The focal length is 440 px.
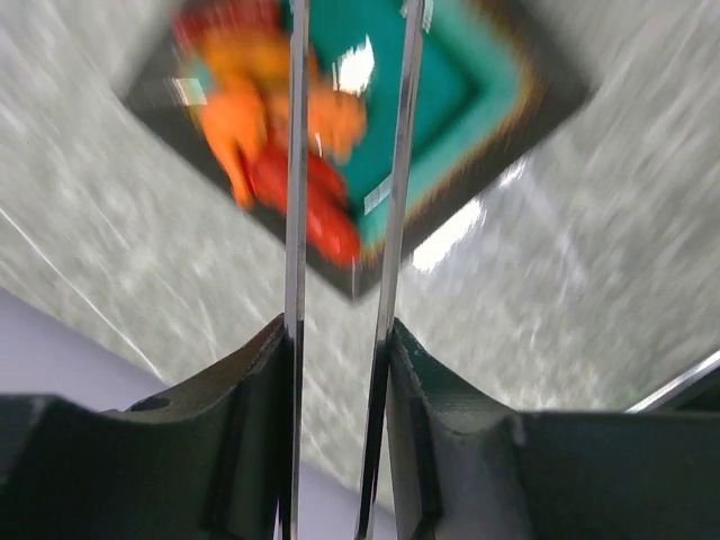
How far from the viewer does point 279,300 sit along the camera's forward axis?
359 mm

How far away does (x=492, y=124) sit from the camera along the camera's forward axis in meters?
0.266

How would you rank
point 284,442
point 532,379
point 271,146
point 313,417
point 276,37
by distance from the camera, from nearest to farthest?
point 284,442 → point 276,37 → point 271,146 → point 532,379 → point 313,417

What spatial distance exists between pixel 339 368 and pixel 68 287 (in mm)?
245

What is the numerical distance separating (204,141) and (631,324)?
0.337m

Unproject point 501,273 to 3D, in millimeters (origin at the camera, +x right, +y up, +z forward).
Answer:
(106, -1, 327)

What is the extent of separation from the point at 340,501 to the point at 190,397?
45.1 centimetres

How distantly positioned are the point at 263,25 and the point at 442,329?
0.806ft

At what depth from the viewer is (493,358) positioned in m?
0.362

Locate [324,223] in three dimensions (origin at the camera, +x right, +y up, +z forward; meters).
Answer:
(-0.021, 0.031, 0.276)

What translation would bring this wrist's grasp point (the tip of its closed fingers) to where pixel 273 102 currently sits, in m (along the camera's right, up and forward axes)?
(-0.043, 0.117, 0.107)

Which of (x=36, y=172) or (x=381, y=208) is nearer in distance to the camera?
(x=381, y=208)

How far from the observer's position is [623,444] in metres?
0.033

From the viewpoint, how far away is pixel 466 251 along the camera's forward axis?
0.322 meters

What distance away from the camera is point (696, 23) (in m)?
0.245

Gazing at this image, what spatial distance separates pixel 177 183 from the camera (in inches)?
12.72

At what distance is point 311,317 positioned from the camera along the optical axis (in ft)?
1.193

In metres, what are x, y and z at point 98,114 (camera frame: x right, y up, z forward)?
(-0.183, 0.111, 0.306)

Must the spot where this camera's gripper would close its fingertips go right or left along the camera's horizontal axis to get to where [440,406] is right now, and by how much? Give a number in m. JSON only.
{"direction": "right", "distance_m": 0.020}

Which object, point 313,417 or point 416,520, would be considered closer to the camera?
point 416,520

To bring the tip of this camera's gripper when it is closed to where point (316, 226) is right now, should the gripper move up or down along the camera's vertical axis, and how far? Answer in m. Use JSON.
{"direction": "up", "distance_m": 0.047}

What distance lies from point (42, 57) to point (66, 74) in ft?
0.058

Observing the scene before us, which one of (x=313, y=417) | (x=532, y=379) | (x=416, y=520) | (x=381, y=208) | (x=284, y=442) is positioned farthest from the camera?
(x=313, y=417)

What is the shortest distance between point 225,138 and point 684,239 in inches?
12.30

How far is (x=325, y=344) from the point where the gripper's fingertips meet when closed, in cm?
23.1

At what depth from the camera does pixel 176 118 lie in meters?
0.278

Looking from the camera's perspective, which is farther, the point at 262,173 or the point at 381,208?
the point at 381,208
